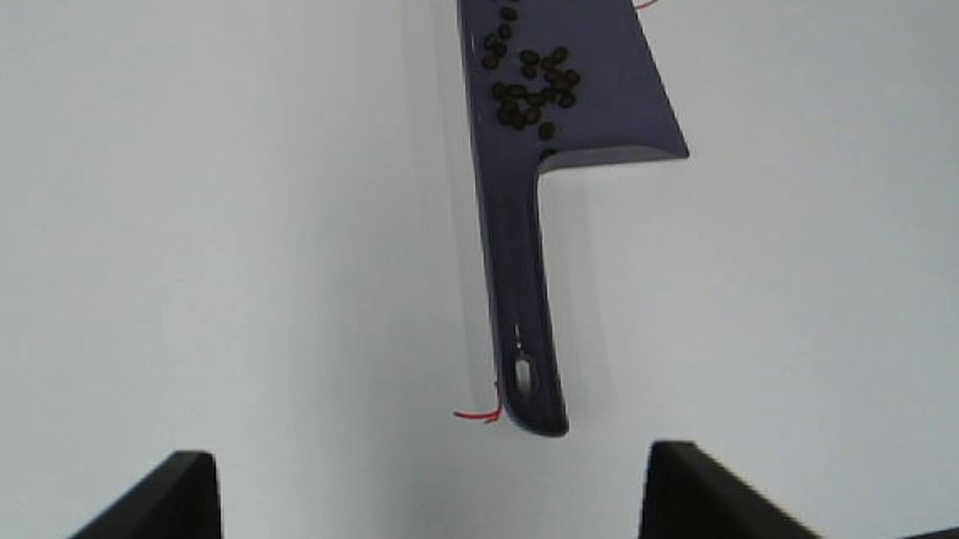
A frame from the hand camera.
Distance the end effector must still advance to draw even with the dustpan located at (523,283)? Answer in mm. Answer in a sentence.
The axial distance from the jaws to the dustpan located at (523,283) is 291 millimeters.
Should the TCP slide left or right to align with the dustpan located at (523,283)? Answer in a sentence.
To reach the dustpan located at (523,283), the hand has to go right.
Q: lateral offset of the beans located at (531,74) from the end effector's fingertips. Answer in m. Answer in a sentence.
I need to move sideways to line up with the beans located at (531,74), and the move is 0.061 meters right.
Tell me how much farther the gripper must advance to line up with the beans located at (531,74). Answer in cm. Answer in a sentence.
For the fingertips to be even with the beans located at (531,74), the arm must advance 35.3 centimeters.
